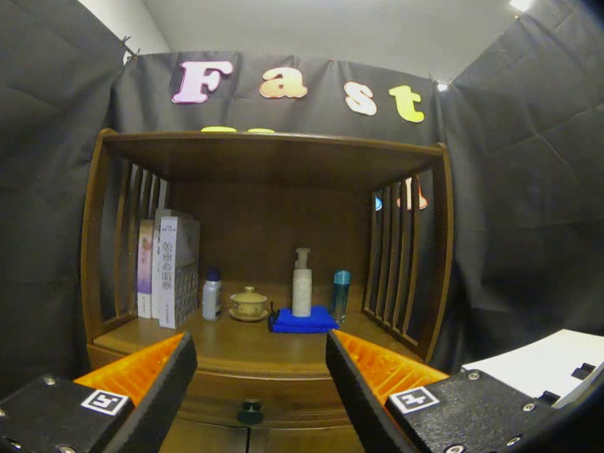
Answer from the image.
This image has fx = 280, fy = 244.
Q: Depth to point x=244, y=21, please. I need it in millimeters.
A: 2082 mm
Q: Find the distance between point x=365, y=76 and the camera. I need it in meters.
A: 1.398 m
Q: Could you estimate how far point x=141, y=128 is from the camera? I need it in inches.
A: 40.7 in
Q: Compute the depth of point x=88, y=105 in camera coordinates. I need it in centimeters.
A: 83.2 cm
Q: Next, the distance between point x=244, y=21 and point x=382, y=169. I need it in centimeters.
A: 287.0 cm
